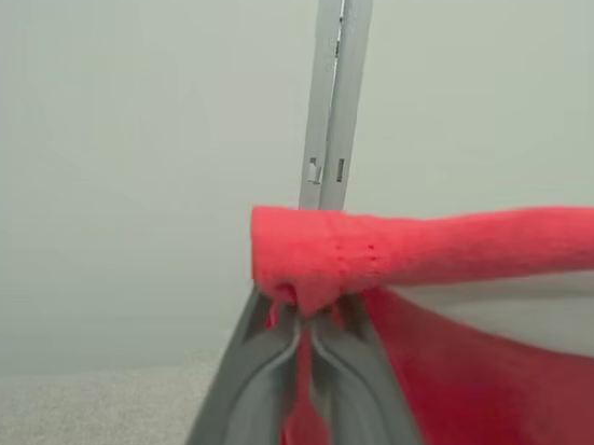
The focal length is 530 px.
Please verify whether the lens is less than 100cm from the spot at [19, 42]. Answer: yep
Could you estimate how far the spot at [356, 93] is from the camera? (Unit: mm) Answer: About 740mm.
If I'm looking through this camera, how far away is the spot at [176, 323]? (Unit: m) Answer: Approximately 0.760m.
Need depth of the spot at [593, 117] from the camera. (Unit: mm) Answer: Maybe 859mm.
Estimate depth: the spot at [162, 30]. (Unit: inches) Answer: Somewhere near 25.4in.
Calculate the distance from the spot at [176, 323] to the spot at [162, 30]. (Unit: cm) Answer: 40.0cm
